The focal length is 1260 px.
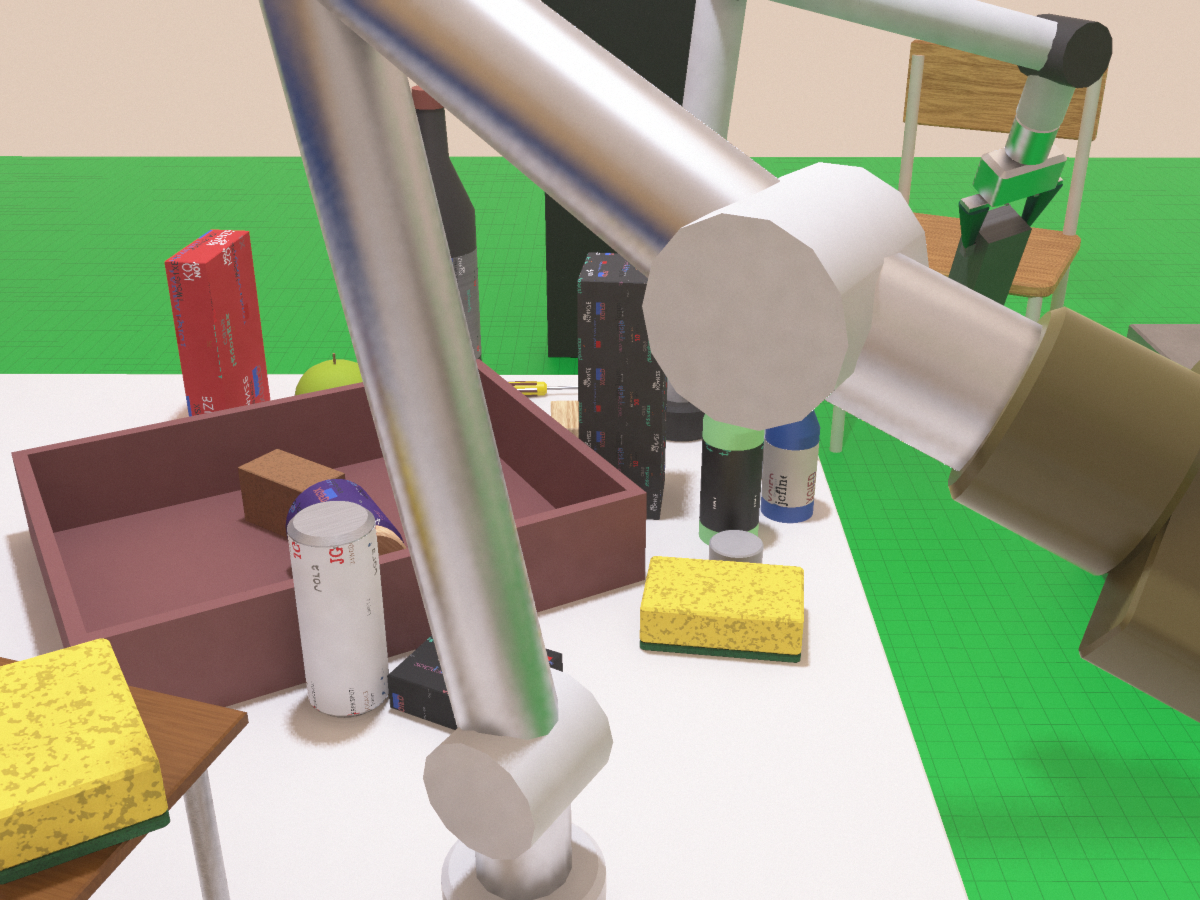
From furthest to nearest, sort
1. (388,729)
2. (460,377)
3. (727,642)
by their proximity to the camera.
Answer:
1. (727,642)
2. (388,729)
3. (460,377)

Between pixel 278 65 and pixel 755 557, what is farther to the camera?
pixel 755 557

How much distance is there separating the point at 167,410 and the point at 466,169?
4.19m

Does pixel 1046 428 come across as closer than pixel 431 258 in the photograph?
Yes

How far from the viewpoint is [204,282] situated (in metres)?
1.10

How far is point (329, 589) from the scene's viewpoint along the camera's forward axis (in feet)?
2.49

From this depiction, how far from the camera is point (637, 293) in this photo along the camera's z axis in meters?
0.95

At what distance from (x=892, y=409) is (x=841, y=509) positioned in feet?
7.53

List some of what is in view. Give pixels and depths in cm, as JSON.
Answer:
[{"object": "box", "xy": [218, 322], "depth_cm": 112.3}, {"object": "sponge", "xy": [723, 609], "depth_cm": 85.5}]

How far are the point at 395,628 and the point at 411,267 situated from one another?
40.3 cm

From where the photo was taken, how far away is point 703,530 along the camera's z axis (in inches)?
39.43

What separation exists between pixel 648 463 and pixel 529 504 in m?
0.11

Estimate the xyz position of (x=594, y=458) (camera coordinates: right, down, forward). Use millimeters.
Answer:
(-4, 7, 973)

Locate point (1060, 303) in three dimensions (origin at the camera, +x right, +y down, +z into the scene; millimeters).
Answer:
(1053, -335, 2871)

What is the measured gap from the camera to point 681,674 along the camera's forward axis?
0.85 m

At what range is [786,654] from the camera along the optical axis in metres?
0.86

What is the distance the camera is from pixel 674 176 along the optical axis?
0.38m

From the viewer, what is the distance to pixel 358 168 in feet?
1.63
